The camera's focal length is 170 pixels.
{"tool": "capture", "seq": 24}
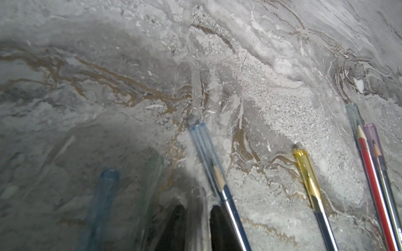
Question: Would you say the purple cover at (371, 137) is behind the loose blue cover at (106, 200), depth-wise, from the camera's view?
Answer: yes

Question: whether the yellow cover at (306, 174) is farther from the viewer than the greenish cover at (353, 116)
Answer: no

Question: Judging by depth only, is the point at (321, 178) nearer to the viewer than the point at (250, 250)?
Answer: no

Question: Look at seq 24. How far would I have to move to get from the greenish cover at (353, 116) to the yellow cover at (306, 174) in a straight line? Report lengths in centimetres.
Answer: 10.5 centimetres

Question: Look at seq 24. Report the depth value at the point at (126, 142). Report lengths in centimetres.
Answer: 9.1 centimetres

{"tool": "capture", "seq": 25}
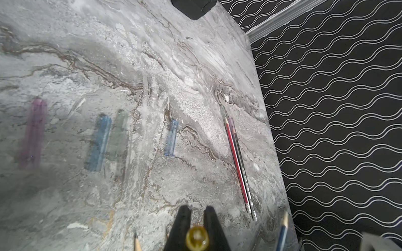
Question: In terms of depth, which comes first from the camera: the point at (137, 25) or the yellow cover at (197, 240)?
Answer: the yellow cover at (197, 240)

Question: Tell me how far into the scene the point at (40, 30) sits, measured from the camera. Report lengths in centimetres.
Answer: 13.7 centimetres

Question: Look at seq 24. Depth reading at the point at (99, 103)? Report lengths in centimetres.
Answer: 8.8 centimetres

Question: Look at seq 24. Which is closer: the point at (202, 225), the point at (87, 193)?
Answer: the point at (87, 193)

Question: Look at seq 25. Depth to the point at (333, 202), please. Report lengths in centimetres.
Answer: 52.0 centimetres

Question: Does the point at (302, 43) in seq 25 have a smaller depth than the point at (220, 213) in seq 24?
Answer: no

